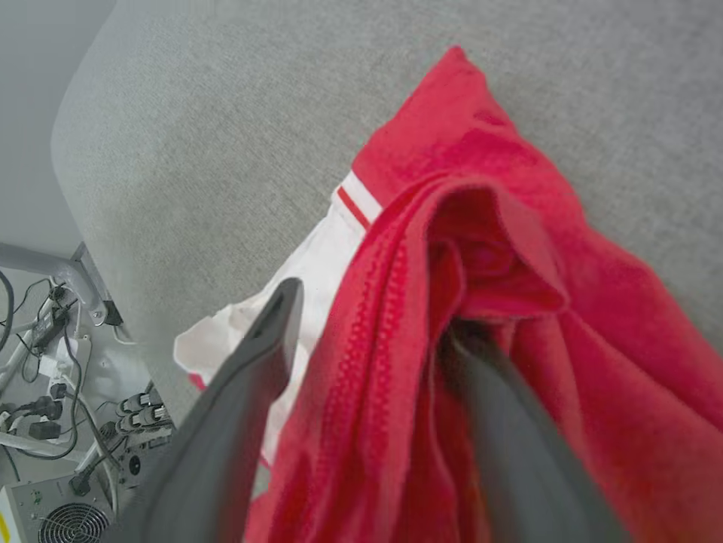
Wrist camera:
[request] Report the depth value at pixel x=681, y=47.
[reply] ~12.0 cm
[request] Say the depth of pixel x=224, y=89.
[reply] ~23.3 cm
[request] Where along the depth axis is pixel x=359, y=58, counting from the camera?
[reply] ~18.5 cm
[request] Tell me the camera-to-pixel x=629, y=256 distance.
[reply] ~10.7 cm
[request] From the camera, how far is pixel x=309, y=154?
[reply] ~18.7 cm
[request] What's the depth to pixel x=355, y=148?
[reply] ~17.4 cm
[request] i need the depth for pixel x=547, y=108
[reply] ~13.6 cm
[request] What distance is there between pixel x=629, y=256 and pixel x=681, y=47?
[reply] ~8.1 cm
